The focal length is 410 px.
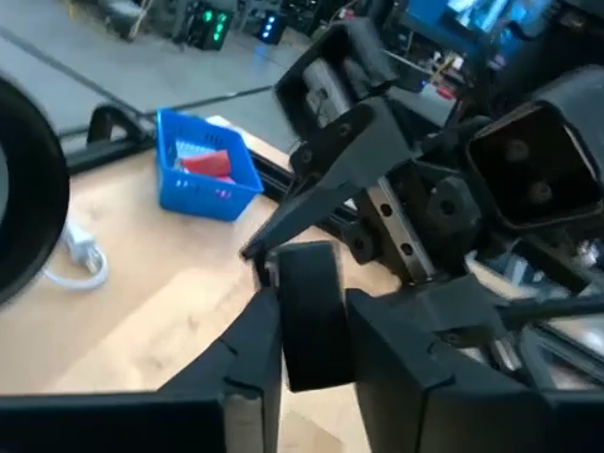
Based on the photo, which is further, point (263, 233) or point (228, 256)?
point (228, 256)

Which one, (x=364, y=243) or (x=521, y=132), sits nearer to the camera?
(x=521, y=132)

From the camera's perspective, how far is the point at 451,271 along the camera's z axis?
0.182 meters

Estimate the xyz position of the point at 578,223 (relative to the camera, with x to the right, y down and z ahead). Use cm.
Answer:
(10.2, -0.1, 15.7)

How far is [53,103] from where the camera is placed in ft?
7.126

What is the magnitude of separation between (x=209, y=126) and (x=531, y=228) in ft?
1.450

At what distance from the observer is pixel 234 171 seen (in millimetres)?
512

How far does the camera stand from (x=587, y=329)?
0.613 meters

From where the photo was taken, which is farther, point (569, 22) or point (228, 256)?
point (228, 256)

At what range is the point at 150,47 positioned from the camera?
12.380 feet

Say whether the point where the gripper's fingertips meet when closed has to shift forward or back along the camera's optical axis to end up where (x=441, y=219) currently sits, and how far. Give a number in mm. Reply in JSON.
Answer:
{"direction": "forward", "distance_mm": 67}

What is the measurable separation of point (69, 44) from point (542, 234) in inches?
143.25

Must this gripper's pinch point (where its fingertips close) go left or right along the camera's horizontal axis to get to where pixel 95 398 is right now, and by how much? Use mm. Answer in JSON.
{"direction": "left", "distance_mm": 20}

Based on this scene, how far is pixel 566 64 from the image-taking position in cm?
19.4

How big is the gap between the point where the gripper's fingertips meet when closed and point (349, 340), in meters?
0.018

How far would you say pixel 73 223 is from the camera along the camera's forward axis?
334mm

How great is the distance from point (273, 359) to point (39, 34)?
145.99 inches

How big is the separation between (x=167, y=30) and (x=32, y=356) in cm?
468.7

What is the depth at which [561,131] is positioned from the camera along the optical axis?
0.483 feet

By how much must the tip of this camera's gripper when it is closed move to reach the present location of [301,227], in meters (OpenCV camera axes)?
(-0.003, -0.020, 0.035)

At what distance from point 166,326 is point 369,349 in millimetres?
267

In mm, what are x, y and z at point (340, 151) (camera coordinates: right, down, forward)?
(16, -32, 175)

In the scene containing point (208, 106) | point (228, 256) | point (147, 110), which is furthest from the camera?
point (208, 106)

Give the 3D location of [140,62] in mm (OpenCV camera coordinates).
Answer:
(-1348, -1367, 3301)

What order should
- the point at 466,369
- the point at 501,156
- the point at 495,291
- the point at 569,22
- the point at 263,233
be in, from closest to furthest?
the point at 466,369 → the point at 263,233 → the point at 501,156 → the point at 569,22 → the point at 495,291

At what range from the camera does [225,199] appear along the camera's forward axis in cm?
44.3

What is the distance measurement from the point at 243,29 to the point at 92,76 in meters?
3.055
